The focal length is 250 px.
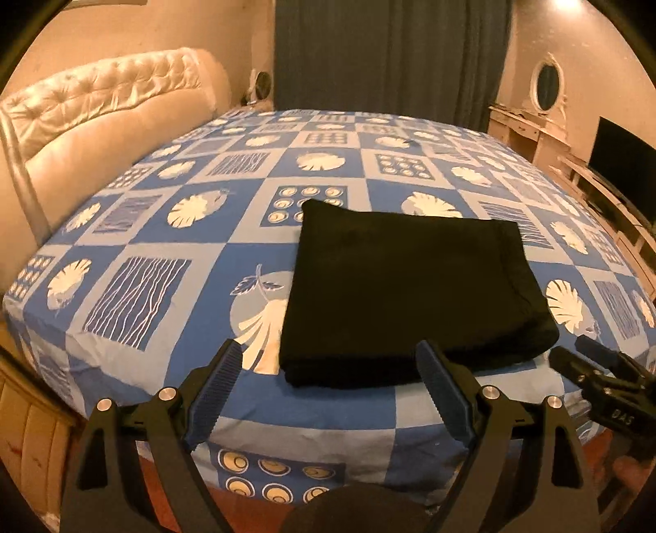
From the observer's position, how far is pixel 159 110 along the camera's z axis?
0.773 m

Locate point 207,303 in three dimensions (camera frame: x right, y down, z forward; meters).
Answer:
(-0.145, 0.034, 0.274)

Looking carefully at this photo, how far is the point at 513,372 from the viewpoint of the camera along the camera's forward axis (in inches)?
8.11

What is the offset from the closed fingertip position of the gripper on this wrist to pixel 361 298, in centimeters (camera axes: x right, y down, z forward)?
(2.9, -1.3, 9.4)

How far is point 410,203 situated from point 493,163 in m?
0.640

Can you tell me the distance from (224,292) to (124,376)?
16.6 cm

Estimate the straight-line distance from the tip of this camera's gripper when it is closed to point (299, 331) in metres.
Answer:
0.078

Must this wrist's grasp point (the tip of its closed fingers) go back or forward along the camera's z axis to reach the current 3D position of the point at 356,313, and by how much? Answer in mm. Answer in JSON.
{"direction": "forward", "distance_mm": 83}

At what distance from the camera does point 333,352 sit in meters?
0.190

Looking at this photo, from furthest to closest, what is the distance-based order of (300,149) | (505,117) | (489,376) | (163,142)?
(505,117), (163,142), (300,149), (489,376)

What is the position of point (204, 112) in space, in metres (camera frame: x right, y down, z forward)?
(-0.724, -0.941, 1.108)

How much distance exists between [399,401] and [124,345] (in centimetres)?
30.9

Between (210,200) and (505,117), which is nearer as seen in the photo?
(210,200)

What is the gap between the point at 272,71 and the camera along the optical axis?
2131 millimetres

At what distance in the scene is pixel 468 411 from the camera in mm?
63

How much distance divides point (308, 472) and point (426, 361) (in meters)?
0.167

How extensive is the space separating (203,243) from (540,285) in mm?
552

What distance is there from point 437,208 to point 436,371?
0.429m

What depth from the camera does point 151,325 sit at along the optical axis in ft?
0.798

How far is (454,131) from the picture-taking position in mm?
1157

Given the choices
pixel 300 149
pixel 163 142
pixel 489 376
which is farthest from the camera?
pixel 163 142

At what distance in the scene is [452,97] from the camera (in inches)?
86.48

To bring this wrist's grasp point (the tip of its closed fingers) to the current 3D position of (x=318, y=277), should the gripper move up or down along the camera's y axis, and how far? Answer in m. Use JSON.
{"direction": "up", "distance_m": 0.032}

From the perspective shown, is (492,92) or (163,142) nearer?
(163,142)

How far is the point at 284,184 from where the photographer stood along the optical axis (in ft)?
1.655

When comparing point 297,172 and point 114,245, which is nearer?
point 114,245

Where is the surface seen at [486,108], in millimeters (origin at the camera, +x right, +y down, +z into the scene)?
(1987, -2084, 2171)
